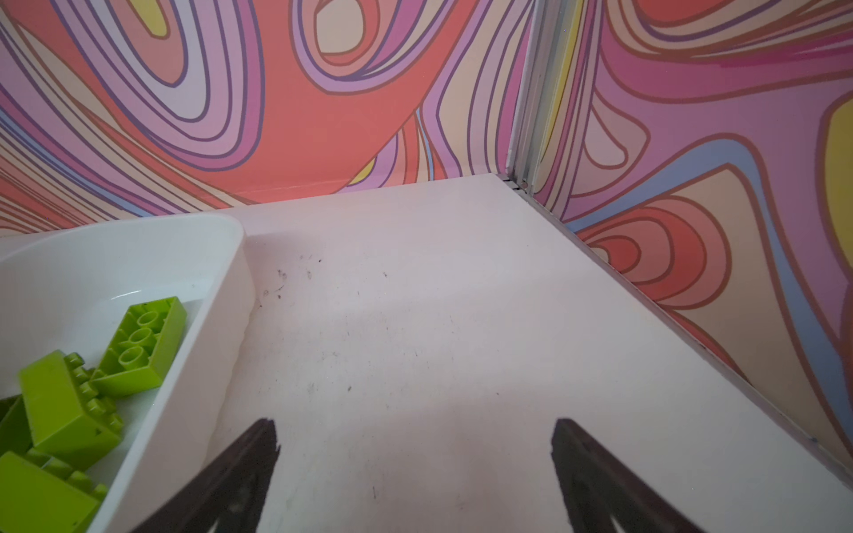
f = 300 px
how far ahead of the gripper tips is the white tray near (230, 285) along its axis
Use mm. Digits only.
Answer: 112
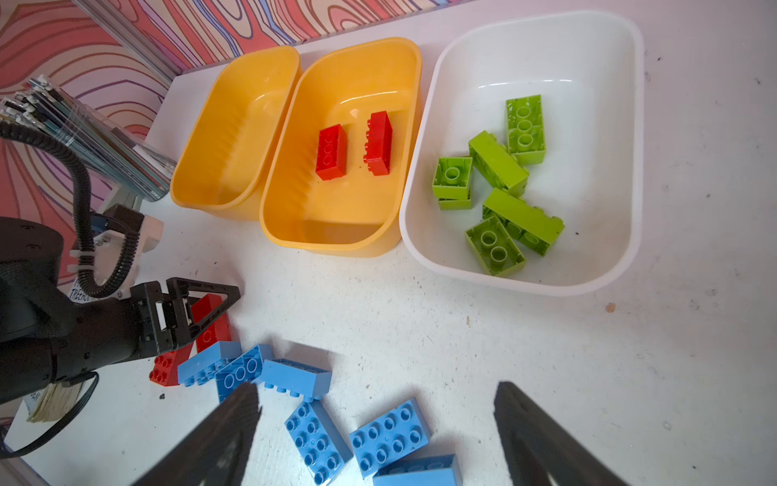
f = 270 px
how far ahead of the gripper tips is the white plastic tray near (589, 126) along its axis
Use mm. Digits only.
Answer: 221
